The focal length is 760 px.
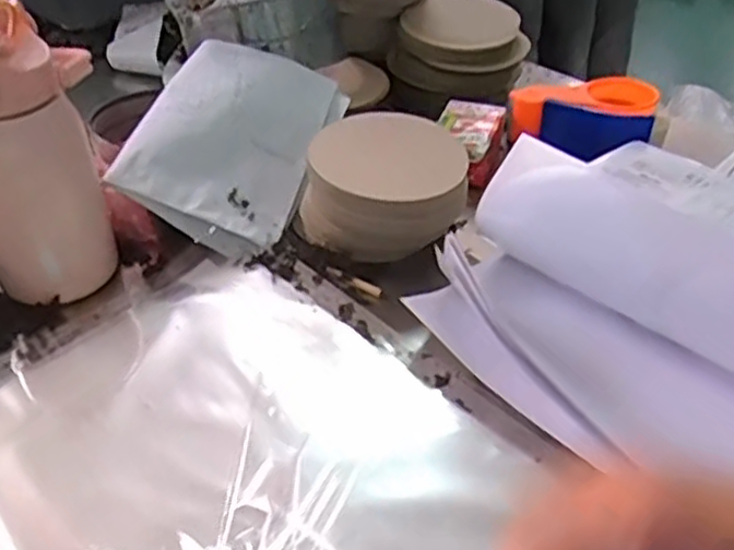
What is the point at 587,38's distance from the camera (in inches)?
68.05

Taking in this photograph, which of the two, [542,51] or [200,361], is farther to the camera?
[542,51]

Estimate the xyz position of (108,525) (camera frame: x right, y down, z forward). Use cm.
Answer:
(-16.2, 15.7, 47.8)

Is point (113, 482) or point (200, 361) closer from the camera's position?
point (113, 482)

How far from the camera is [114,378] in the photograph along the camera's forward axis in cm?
57.4

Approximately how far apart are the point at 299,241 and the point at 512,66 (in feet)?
1.233

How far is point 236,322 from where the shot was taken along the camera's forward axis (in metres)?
0.613

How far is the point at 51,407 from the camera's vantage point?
0.549 metres

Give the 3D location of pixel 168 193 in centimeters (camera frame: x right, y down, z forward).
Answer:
(-17.2, -7.1, 66.2)

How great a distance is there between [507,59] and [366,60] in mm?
163

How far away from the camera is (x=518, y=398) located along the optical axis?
0.530m

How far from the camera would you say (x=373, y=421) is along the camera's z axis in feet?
1.766

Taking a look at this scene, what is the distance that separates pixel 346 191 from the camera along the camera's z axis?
632 millimetres

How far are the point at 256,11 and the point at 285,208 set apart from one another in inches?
9.42

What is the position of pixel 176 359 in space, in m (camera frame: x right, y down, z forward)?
(-0.147, 0.065, 0.587)

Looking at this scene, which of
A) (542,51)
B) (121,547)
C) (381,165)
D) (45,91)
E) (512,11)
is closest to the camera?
(121,547)

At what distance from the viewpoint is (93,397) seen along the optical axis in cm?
55.9

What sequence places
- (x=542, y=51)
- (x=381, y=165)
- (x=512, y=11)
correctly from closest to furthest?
1. (x=381, y=165)
2. (x=512, y=11)
3. (x=542, y=51)

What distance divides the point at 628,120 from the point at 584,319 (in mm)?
270

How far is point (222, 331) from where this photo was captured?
0.608 metres

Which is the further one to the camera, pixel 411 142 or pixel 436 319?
pixel 411 142

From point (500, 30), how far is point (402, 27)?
11.5 cm

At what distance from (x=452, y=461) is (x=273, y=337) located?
17.5 centimetres
